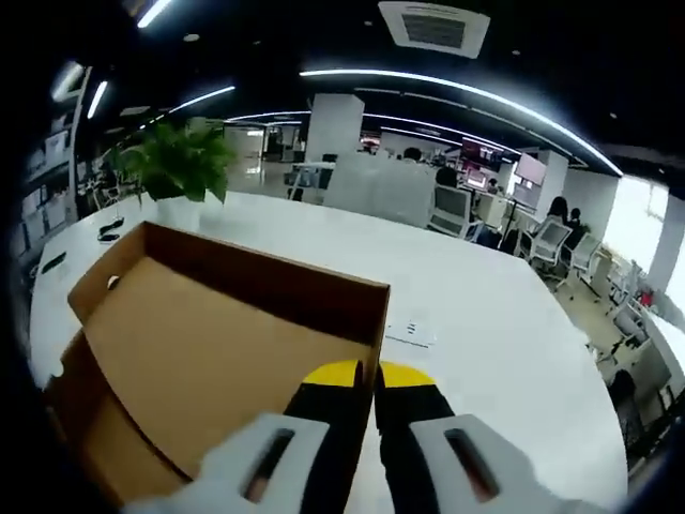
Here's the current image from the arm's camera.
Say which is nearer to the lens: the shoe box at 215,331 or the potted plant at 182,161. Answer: The shoe box.
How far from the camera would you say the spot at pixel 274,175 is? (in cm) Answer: Approx. 488.6 centimeters.
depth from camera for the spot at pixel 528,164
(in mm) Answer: Approx. 2331 millimeters.
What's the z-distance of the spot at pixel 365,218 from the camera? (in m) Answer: Approx. 0.877 meters.
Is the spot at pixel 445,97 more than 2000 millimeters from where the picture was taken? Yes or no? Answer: Yes.
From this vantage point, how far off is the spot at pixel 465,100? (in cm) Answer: Approx. 329.0 centimeters.
